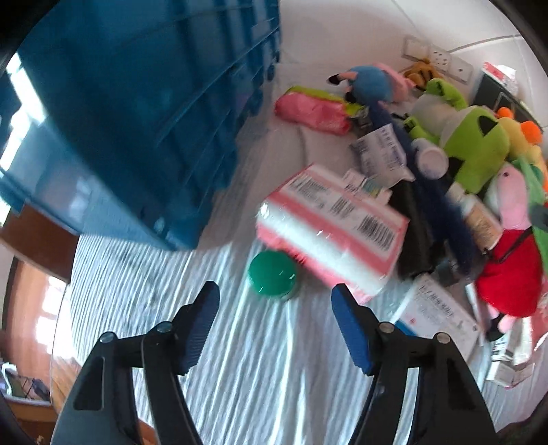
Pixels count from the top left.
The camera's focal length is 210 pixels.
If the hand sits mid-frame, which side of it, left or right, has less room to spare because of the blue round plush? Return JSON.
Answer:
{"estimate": "right"}
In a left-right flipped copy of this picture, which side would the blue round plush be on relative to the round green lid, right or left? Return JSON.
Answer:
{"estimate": "left"}
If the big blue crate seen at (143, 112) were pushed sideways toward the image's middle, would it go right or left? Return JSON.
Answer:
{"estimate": "right"}
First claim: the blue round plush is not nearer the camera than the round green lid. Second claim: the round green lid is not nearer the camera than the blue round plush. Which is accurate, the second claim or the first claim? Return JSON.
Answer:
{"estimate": "the first claim"}
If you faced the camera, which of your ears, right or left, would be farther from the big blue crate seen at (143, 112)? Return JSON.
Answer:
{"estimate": "left"}
